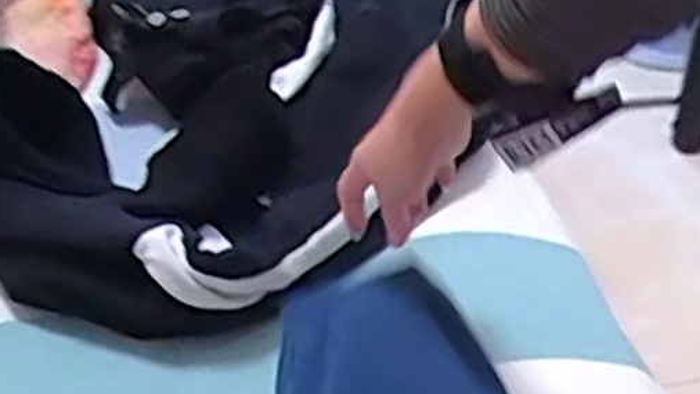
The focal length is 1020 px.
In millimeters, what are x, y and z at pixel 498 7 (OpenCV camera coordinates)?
(77, -98, 536)

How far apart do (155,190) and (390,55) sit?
0.890 ft

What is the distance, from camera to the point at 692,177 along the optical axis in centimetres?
175.1

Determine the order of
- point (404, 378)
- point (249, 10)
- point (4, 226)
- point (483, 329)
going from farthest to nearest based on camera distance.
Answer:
point (249, 10), point (4, 226), point (483, 329), point (404, 378)

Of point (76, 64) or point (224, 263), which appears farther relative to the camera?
point (76, 64)

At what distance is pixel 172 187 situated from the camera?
0.885 meters

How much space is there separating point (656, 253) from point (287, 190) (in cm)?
91.5

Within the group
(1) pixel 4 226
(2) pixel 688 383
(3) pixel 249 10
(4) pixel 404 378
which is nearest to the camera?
(4) pixel 404 378

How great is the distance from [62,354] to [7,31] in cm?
39.2

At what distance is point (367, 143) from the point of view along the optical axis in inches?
26.88

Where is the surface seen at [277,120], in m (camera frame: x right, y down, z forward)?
(-0.067, -0.070, 0.937)

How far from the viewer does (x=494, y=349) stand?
0.751 meters

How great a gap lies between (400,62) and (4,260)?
41.4 centimetres

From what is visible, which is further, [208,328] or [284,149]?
[284,149]

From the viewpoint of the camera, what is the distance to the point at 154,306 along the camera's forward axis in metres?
0.814

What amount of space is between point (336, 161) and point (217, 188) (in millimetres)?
110

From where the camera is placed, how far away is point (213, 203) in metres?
0.887

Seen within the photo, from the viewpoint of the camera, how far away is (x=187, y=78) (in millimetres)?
968

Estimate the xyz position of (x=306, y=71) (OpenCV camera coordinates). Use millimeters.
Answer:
(-43, -124, 1010)

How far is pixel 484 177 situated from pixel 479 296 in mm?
197

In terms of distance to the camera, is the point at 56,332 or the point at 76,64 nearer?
the point at 56,332

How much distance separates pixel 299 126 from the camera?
3.040 ft

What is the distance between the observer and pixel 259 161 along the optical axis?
35.87 inches
